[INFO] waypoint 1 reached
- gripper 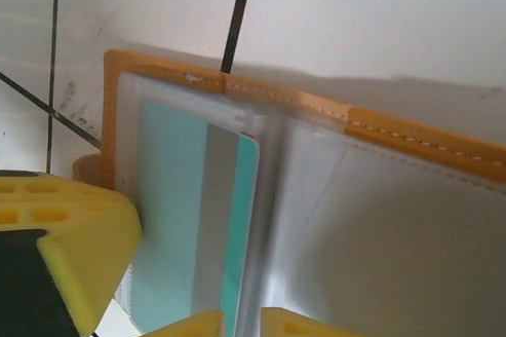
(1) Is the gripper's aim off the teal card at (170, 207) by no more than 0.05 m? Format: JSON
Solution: {"estimate": true}
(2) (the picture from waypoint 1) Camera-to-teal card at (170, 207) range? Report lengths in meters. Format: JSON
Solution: {"estimate_m": 0.129}
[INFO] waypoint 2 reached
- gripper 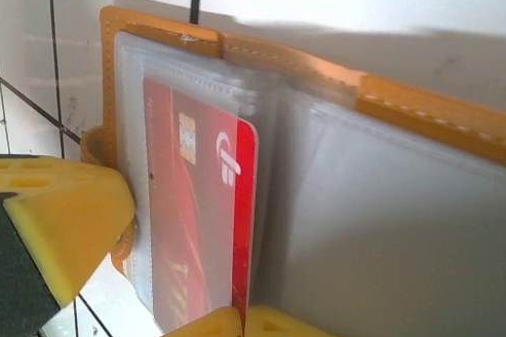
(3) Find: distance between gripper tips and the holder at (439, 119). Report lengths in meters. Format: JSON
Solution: {"estimate_m": 0.061}
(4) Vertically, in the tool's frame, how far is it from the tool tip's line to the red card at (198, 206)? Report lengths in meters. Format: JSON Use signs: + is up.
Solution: {"up_m": 0.021}
